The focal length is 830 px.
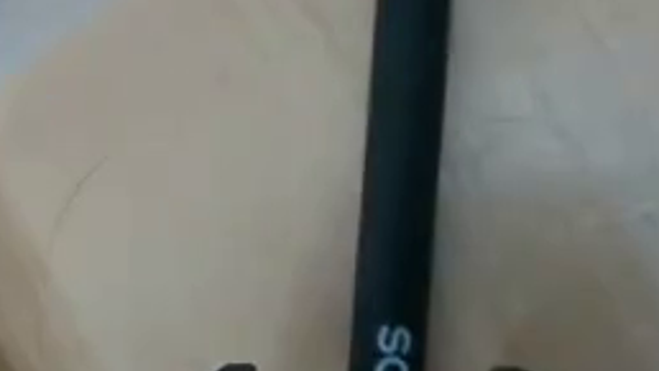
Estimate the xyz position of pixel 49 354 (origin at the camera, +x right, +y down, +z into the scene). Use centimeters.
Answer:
(-4.0, 2.4, 11.4)

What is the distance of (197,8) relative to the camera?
11.5cm

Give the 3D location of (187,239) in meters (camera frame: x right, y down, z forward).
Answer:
(-0.019, 0.007, 0.112)

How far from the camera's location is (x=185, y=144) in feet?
0.374

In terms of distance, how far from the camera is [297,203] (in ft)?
0.362

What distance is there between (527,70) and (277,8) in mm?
34

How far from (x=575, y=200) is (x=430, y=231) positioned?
0.73 inches

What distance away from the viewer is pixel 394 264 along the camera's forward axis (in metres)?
0.102

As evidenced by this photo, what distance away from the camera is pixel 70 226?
11.6 cm

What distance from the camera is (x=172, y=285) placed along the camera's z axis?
112 millimetres

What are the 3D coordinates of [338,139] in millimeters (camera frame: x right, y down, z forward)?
(1, -6, 110)

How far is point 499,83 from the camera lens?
4.22 inches

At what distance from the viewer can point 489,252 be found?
0.105 meters

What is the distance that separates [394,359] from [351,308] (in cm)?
1.0

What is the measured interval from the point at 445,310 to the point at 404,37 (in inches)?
1.37

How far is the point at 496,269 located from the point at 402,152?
0.019 meters

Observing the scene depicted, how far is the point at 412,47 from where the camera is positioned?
10.5 centimetres

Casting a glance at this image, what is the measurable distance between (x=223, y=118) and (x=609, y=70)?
0.050m
